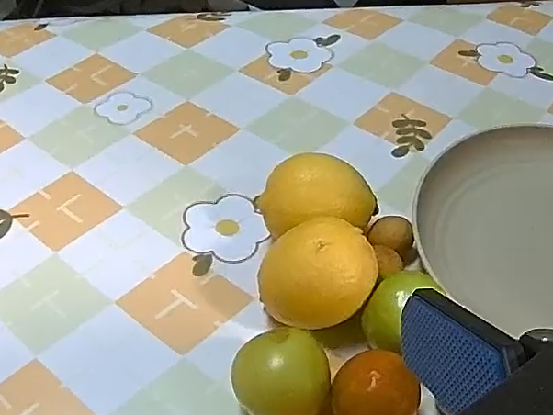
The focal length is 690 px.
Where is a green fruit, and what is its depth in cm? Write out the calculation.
Location: (278, 372)
Opposite edges: (232, 387), (329, 370)
Size in the image = sqrt((329 - 232)^2 + (387 - 370)^2) = 98 px
Physical size: about 4.5 cm
Depth = focal length * physical size / size in the image = 690 * 4.5 / 98 = 31.7 cm
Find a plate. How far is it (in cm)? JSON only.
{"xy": [539, 227], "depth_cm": 38.5}
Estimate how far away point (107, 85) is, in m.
0.548
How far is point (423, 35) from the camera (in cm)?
57.8
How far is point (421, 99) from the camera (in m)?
0.505
